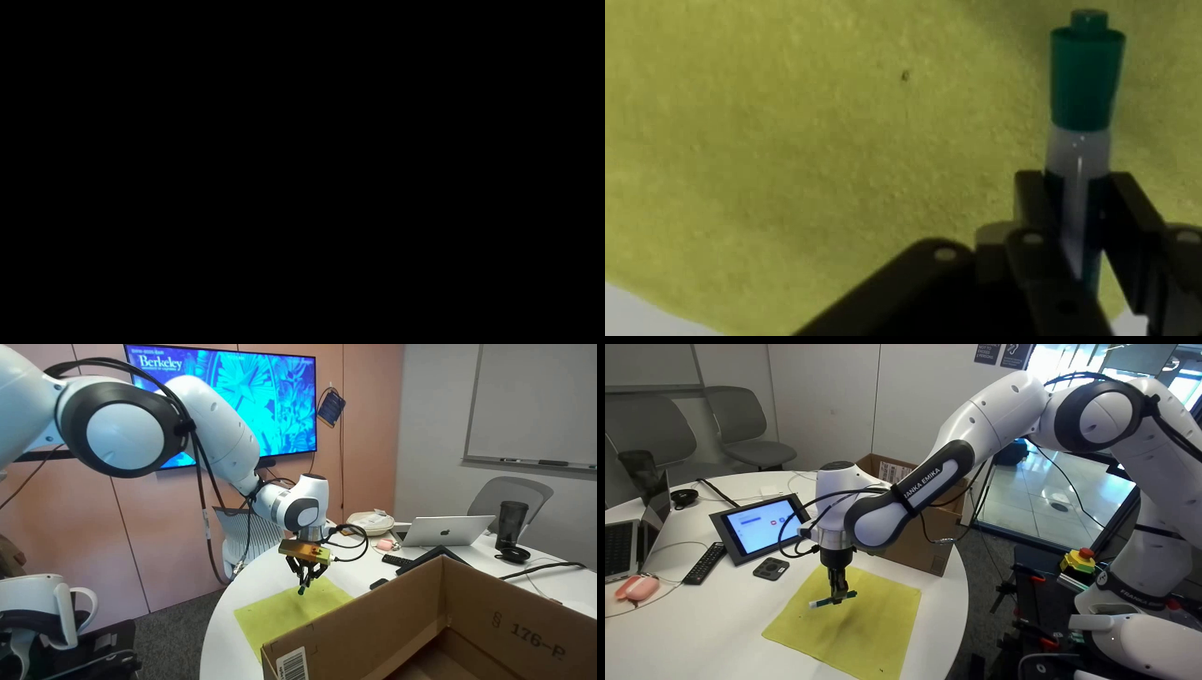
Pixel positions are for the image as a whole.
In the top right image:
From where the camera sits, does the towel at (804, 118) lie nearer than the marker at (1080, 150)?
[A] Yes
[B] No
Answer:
B
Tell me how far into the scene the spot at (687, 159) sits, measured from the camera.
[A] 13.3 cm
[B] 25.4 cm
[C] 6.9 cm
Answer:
B
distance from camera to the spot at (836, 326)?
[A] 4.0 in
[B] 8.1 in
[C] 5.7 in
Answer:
A
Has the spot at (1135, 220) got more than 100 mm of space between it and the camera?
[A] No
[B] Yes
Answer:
B
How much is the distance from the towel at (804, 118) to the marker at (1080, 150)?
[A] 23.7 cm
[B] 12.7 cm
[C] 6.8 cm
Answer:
B
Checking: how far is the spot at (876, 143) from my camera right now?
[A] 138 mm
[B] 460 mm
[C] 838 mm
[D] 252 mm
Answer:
D
